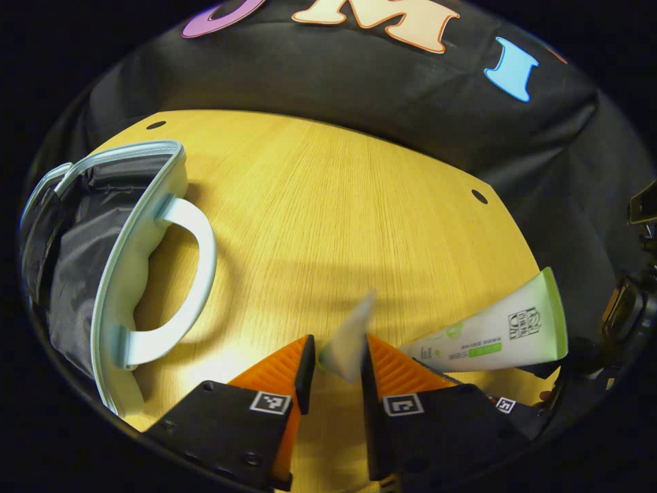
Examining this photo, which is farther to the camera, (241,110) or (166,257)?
(241,110)

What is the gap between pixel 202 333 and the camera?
14.5 cm

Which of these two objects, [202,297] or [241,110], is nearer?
[202,297]

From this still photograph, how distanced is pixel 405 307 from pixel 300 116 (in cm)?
51.2

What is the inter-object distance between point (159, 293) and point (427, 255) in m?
0.298

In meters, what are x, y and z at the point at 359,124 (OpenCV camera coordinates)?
(0.068, -0.327, 0.437)

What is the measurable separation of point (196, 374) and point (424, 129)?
2.026ft

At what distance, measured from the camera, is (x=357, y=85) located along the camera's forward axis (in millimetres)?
349

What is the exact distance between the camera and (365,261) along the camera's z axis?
0.738 feet

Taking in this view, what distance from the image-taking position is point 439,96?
1.078 feet

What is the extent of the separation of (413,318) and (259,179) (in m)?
0.261

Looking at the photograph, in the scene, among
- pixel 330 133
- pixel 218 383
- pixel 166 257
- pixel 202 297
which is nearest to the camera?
pixel 218 383

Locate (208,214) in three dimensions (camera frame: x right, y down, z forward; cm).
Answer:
(-13.5, -4.0, 21.7)

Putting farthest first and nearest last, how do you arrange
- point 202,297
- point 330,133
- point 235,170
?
1. point 330,133
2. point 235,170
3. point 202,297

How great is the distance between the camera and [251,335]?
15.7cm

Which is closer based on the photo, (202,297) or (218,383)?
(218,383)

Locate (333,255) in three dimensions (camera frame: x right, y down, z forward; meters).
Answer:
(0.005, 0.010, 0.221)

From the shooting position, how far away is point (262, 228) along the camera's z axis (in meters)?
0.220

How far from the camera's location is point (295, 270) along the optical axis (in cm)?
20.2

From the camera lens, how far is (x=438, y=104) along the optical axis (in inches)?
13.68

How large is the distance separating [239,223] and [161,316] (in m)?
0.133

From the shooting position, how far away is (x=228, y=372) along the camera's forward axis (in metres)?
0.131

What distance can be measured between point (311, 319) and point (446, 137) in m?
0.539
